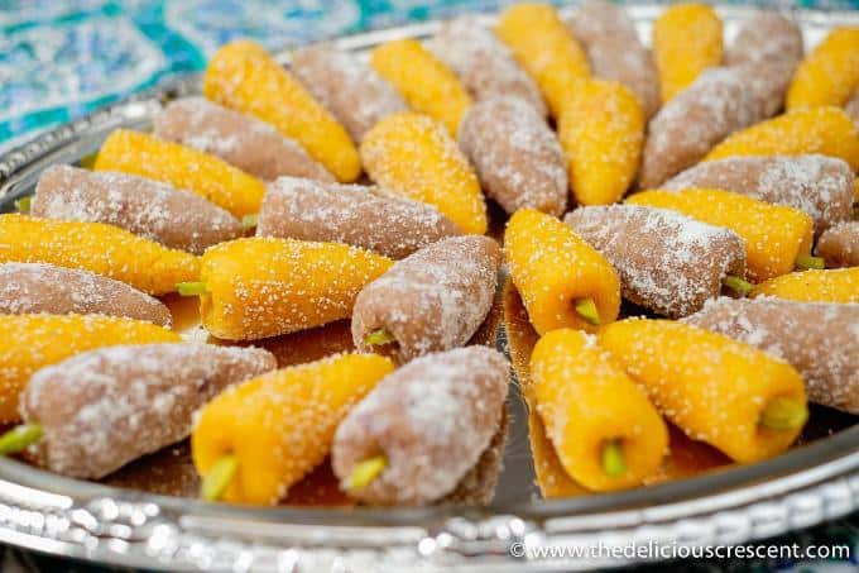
<question>Measured side to side, is the tan candy at (128, 401) larger than 0.03 m? Return JSON.</question>
<answer>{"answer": false}</answer>
